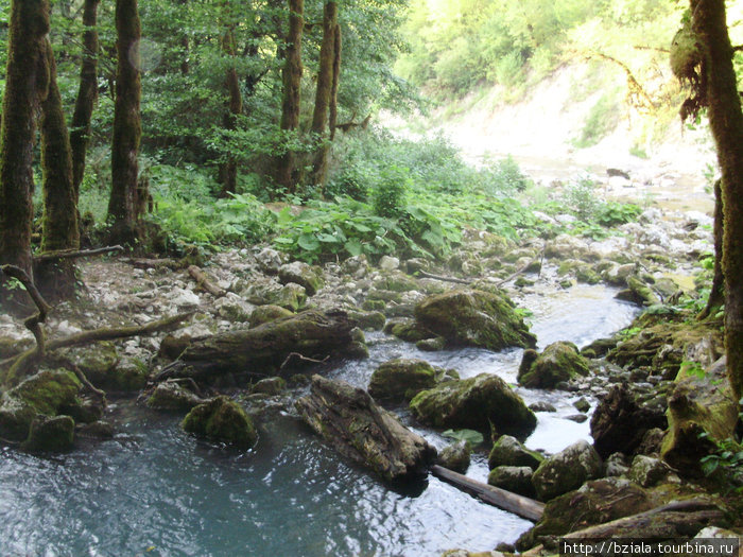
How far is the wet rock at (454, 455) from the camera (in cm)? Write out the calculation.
Endpoints: (437, 458), (470, 458)
True size: about 26.1 cm
Size in pixels = 470 - 437 = 33 px
Focal length: about 550 px
Depth = focal length * true size / size in pixels = 550 * 26.1 / 33 = 435.0 cm
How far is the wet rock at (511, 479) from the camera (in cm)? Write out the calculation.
Endpoints: (487, 481), (532, 482)
True size: about 32.7 cm
Size in pixels = sqrt((532 - 487)^2 + (482 - 481)^2) = 45 px
Depth = focal length * true size / size in pixels = 550 * 32.7 / 45 = 399.7 cm
